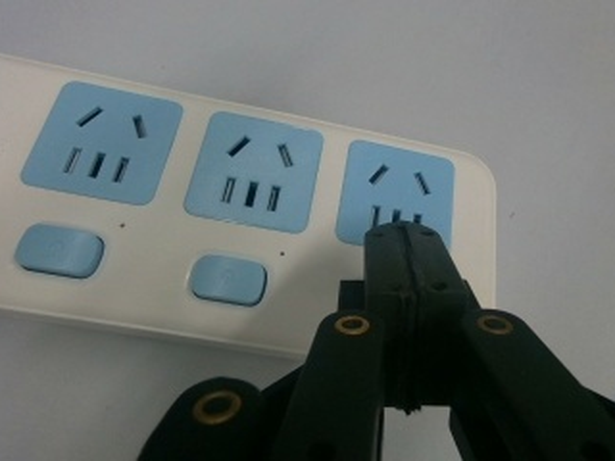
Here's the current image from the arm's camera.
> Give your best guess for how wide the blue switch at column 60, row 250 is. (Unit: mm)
Approximately 12 mm.
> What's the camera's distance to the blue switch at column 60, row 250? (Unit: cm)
Approximately 10.4 cm.
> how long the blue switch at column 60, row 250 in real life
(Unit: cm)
Approximately 2.0 cm.
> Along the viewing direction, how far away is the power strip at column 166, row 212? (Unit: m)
Approximately 0.112 m.
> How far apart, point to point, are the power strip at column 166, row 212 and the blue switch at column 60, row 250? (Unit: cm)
Approximately 2.6 cm.
